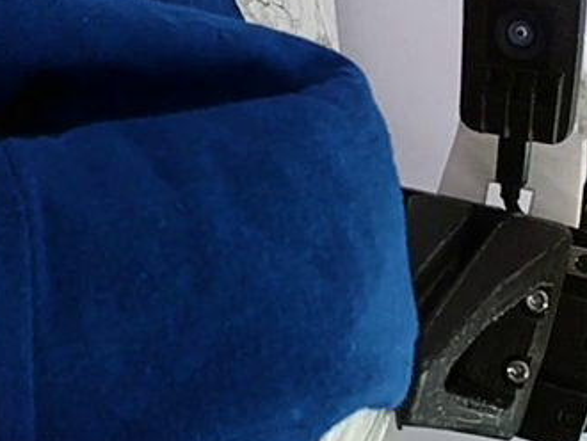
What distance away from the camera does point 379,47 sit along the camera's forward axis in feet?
2.579

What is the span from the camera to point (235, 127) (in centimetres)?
9.6

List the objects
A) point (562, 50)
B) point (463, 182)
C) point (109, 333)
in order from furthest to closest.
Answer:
1. point (463, 182)
2. point (562, 50)
3. point (109, 333)

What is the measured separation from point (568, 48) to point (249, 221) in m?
0.114

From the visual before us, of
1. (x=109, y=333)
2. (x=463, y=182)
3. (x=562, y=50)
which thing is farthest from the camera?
(x=463, y=182)

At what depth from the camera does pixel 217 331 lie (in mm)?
84

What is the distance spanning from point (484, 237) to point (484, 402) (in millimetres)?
48

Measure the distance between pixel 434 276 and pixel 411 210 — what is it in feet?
0.096

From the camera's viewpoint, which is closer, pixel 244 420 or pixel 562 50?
pixel 244 420

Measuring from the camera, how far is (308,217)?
0.091 m

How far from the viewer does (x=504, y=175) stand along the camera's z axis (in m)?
0.187

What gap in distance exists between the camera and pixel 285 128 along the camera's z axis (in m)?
0.097

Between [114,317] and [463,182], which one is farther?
[463,182]

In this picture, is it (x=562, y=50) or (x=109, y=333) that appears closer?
(x=109, y=333)

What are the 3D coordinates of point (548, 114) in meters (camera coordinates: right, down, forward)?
(0.074, -0.030, 0.162)

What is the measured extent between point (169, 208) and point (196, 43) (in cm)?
3.6

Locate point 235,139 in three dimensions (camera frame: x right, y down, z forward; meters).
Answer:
(-0.009, -0.013, 0.094)

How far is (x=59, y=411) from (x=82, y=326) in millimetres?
12

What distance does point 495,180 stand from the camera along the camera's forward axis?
7.51 inches

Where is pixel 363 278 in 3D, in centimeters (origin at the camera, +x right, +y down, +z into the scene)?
(1.1, 0.9, 9.2)

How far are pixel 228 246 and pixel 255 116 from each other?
2.3 centimetres

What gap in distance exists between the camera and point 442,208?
0.171 metres

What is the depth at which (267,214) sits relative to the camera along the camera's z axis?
90mm
